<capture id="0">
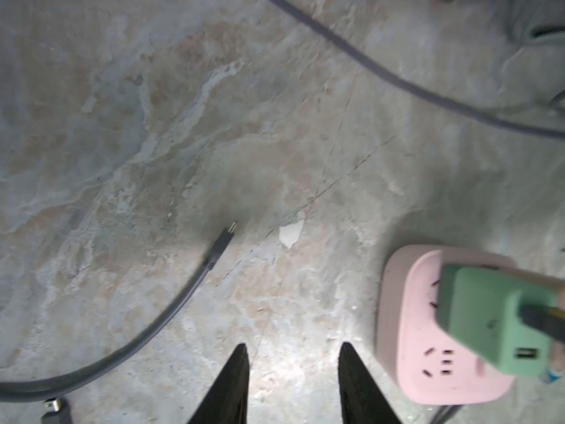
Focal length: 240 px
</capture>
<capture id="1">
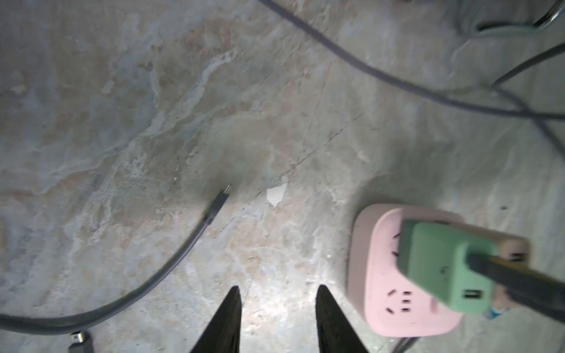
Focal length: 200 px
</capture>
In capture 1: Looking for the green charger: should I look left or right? Right
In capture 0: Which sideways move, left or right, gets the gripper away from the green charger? Left
